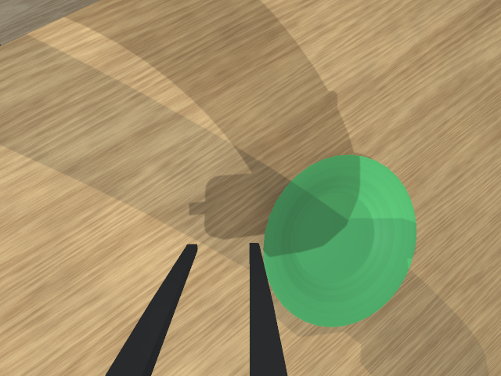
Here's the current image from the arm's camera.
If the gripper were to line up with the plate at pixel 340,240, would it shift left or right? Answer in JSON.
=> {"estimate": "right"}
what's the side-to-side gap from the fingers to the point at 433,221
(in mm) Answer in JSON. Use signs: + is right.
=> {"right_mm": 234}
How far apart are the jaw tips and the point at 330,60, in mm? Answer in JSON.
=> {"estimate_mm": 200}
